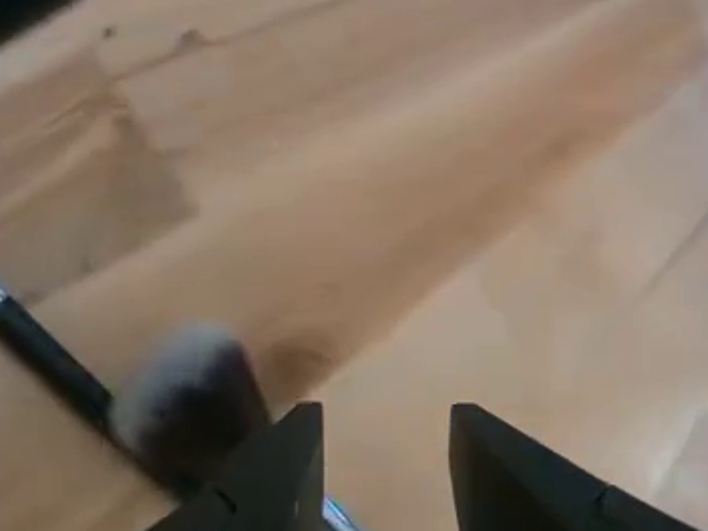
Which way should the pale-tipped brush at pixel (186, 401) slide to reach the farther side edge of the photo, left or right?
right
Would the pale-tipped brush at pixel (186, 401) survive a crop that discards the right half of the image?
yes
